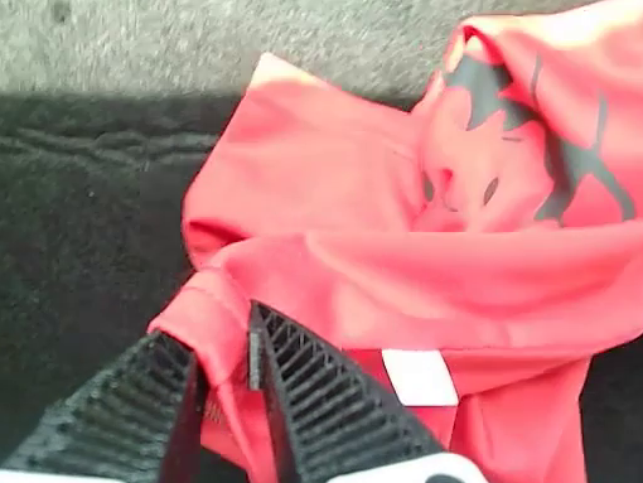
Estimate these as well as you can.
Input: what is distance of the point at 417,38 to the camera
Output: about 21.5 centimeters
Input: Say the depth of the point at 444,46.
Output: about 21.6 centimeters
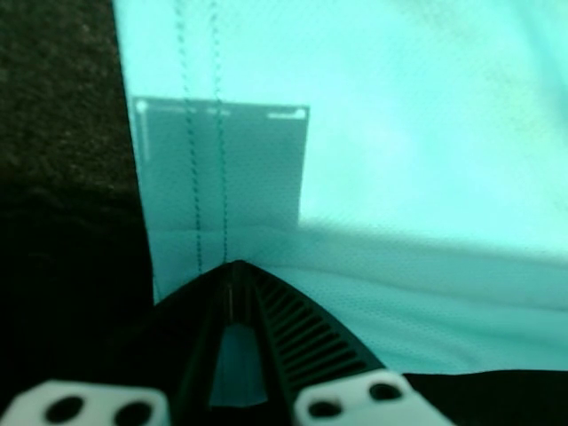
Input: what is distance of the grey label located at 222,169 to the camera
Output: about 11.5 centimeters
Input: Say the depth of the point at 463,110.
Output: about 11.8 centimeters
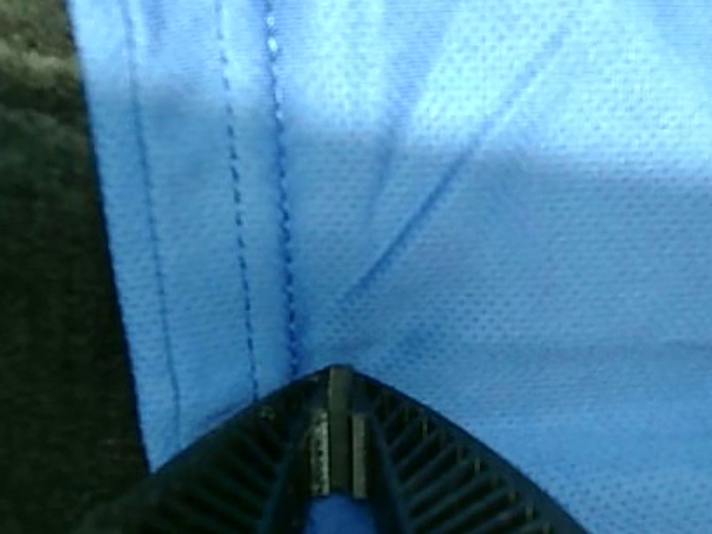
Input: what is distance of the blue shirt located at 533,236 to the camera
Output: about 12.5 centimeters
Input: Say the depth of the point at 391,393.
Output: about 11.5 centimeters
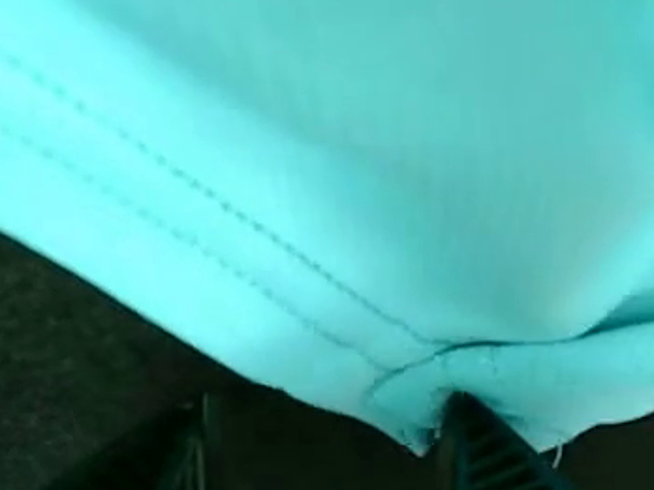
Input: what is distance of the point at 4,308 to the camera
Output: about 11.5 centimeters
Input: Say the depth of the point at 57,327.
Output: about 11.9 centimeters
